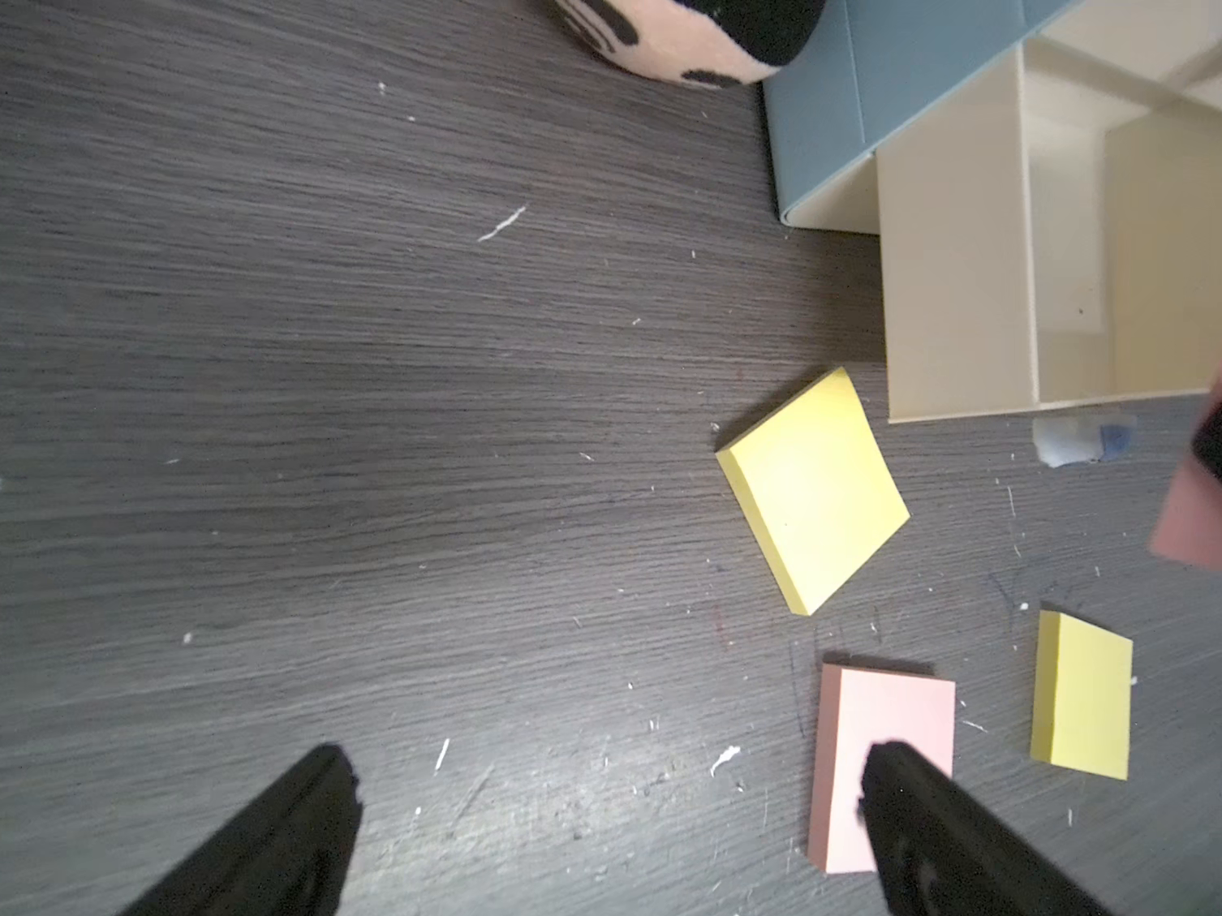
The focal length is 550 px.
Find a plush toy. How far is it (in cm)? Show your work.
Location: (691, 42)
Edges: (587, 43), (803, 43)
Span in the image = 803 − 587 = 216 px
Actual span ≈ 7.8 cm
Depth = focal length × actual span / span in the image = 550 × 7.8 / 216 = 19.9 cm
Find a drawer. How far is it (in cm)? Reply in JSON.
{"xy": [1064, 187], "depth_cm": 25.6}
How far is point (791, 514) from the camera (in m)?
0.232
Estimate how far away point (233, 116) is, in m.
0.167
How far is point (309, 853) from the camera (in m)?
0.085
